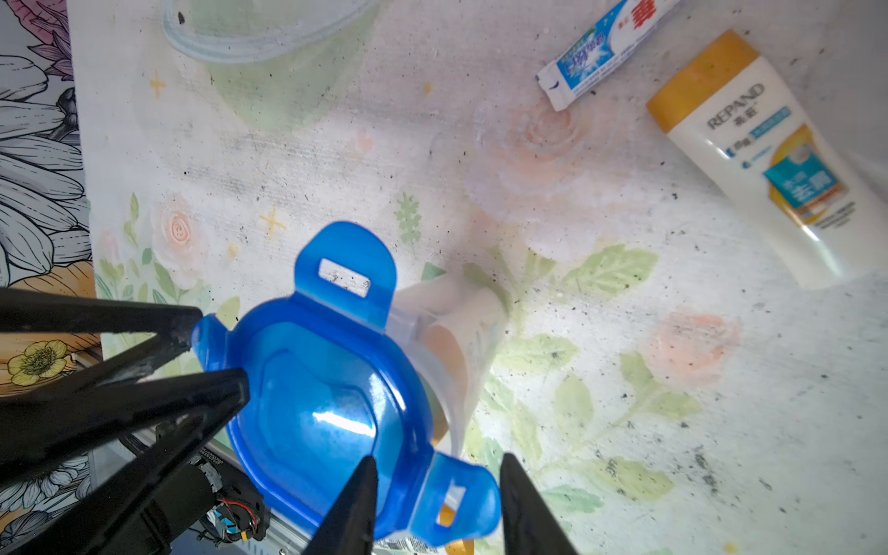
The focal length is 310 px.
The alignment correction needed for the toothpaste tube in the tool frame is 0.09 m to the right and 0.12 m up.
